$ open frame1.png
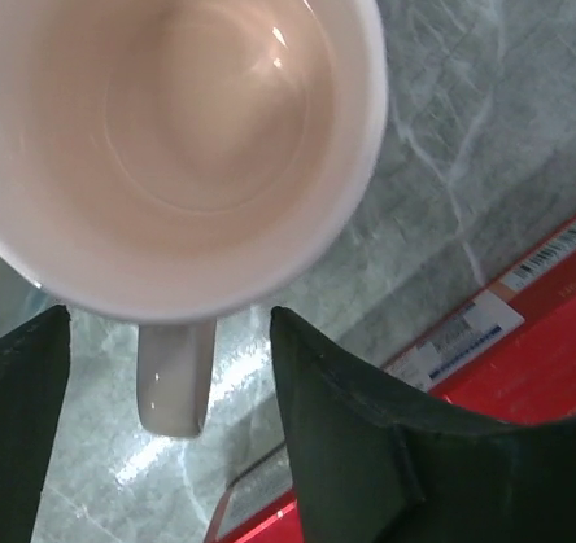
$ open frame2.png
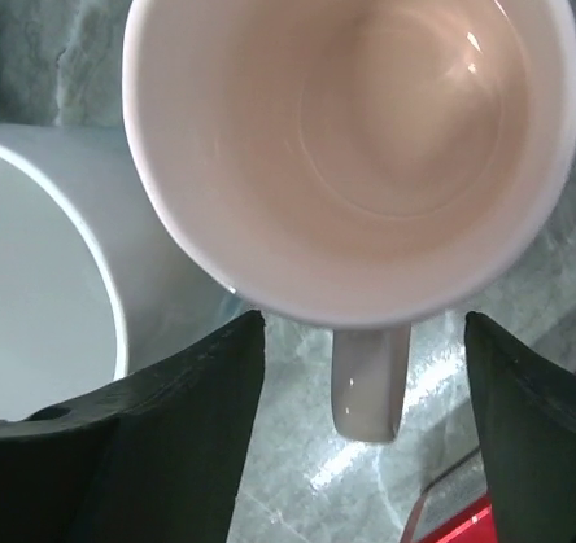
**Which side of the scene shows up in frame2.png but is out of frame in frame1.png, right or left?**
left

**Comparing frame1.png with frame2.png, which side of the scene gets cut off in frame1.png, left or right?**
left

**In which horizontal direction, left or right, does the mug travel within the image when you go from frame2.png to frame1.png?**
left

